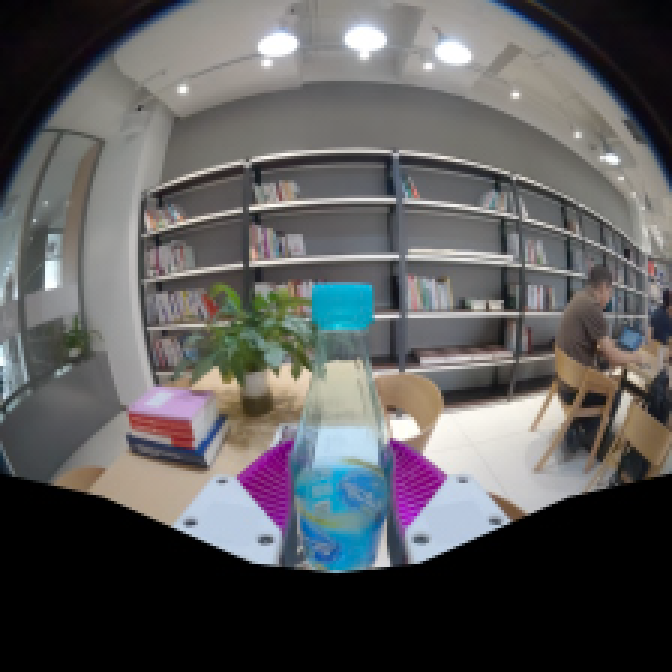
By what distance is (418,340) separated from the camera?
7.111 feet

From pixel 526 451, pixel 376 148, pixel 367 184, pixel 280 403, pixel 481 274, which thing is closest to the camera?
pixel 280 403

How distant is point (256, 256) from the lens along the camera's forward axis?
1781mm

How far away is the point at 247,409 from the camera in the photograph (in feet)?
2.273

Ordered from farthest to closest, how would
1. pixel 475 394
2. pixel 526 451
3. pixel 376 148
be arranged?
1. pixel 475 394
2. pixel 376 148
3. pixel 526 451

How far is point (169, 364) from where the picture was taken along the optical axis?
2072 mm

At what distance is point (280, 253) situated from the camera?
1.864 metres

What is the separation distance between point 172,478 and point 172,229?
206.1cm

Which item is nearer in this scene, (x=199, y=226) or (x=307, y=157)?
(x=307, y=157)

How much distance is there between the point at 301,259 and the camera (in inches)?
69.38

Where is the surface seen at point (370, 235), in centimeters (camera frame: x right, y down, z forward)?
(26.2, -78.5, 195.5)

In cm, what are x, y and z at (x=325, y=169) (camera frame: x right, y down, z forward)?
(-9.5, -134.2, 182.0)

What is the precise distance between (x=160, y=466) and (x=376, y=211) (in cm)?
208.1

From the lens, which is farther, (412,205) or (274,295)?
(412,205)

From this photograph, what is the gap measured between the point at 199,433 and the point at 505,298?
243.8 centimetres

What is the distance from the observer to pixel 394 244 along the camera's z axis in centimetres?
192.6

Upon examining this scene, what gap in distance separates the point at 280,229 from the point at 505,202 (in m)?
1.923

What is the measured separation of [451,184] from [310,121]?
136.1cm

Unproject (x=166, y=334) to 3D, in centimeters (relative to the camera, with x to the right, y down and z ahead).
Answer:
(-165.0, -0.6, 214.5)

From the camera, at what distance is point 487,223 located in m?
1.892

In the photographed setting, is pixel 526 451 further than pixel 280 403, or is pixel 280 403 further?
pixel 526 451

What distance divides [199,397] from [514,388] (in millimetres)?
2662

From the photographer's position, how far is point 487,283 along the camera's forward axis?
202.5 cm
